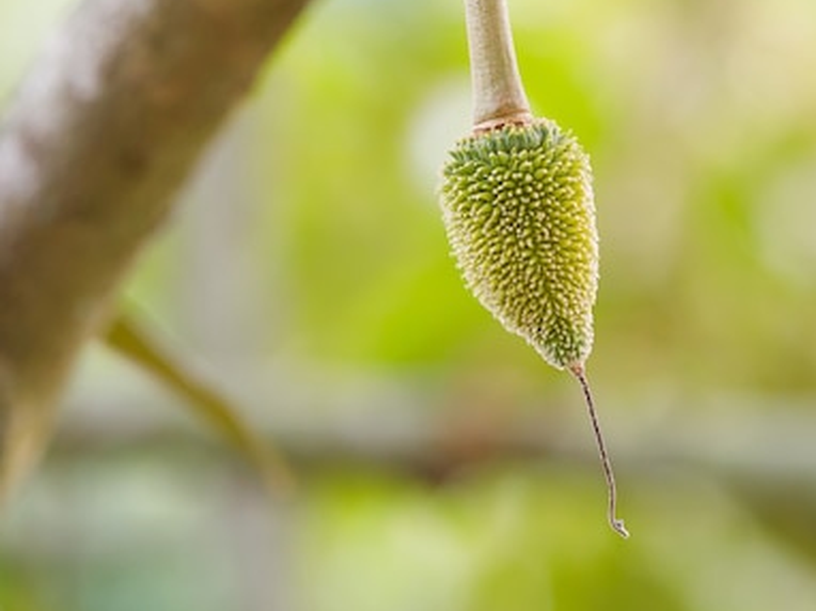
From the surface at <50, 146> to the young durian fruit at <530, 244> it is 206 millimetres.
Of the young durian fruit at <530, 244> and the surface at <139, 131>, nearest the camera position is the young durian fruit at <530, 244>.
Measured from the camera, the surface at <1, 439> is 538 millimetres away.
Measured from the camera, the surface at <50, 146> is 512 millimetres away.
A string stretched from the surface at <139, 131> to the surface at <139, 148> would measure 4 millimetres.
Along the camera's viewing axis, the surface at <139, 148> is 508 millimetres out.
